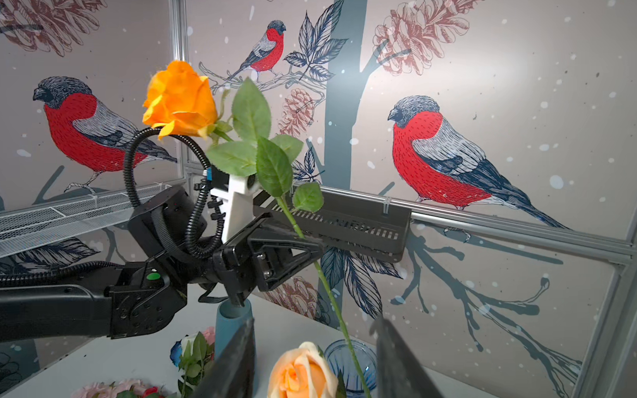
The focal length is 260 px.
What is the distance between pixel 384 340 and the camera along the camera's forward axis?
0.282 feet

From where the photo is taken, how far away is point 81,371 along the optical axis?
658 millimetres

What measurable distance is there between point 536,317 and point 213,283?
0.708 metres

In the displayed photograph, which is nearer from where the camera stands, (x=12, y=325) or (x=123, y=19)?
(x=12, y=325)

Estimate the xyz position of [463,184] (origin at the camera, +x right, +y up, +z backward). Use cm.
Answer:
(34.4, 3.5, -62.2)

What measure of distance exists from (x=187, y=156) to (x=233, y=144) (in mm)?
815

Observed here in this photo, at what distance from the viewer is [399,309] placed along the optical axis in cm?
76.5

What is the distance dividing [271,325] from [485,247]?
638mm

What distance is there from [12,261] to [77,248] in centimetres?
12.3

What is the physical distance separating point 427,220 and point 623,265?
0.350 metres

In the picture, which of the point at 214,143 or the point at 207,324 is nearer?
the point at 214,143

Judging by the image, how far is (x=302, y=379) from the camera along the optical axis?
19.6 centimetres

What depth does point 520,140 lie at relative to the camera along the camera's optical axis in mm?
553

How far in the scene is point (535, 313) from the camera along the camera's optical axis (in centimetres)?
61.6

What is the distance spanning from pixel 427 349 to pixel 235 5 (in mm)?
1099

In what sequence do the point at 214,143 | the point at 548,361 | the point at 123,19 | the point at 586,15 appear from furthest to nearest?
the point at 123,19 > the point at 548,361 > the point at 586,15 > the point at 214,143

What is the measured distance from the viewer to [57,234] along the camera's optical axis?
623 millimetres

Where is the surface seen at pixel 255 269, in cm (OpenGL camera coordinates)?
(-7.1, -7.3, -29.6)

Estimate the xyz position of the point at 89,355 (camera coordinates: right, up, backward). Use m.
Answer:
(-0.601, -0.381, -0.700)

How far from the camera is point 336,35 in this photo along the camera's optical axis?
675 mm

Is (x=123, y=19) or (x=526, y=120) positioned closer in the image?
(x=526, y=120)

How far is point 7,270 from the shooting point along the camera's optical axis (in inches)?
24.18

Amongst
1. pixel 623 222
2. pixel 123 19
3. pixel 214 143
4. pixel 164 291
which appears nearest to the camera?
pixel 214 143
